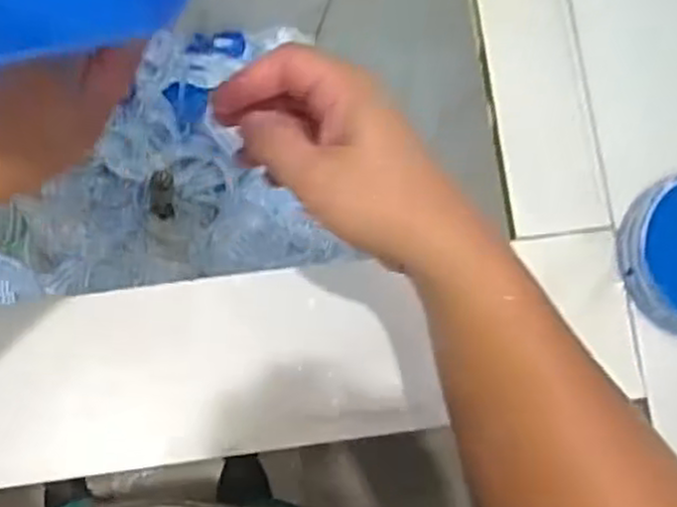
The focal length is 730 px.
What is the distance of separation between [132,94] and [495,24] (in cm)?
47.6

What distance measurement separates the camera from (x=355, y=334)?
536 millimetres

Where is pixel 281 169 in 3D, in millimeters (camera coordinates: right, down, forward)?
(-31, -41, 382)

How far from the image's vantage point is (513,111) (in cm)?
61.3

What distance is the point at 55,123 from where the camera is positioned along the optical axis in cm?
27.8

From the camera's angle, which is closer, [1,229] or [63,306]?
[63,306]

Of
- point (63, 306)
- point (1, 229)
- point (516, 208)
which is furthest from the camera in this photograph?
point (1, 229)

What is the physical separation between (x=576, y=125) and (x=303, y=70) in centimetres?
30.3

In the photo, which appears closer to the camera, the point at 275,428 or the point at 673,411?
the point at 275,428

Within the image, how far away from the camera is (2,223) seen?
2.859ft

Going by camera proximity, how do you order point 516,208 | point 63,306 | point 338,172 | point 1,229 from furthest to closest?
point 1,229, point 516,208, point 63,306, point 338,172

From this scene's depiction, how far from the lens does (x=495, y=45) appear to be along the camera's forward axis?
2.044 ft

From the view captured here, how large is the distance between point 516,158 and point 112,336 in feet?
1.09

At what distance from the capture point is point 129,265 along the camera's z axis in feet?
2.94

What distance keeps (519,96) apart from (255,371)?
291mm

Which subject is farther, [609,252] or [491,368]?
[609,252]

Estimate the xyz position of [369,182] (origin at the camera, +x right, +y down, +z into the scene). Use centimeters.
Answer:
(1.2, -3.2, 36.7)

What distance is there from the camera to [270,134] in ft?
1.27

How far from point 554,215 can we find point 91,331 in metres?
0.35

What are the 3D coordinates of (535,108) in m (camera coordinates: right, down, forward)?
(0.142, -0.104, 0.617)

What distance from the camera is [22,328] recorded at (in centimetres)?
48.1

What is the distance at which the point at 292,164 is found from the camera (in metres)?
0.38

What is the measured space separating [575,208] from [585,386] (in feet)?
0.80
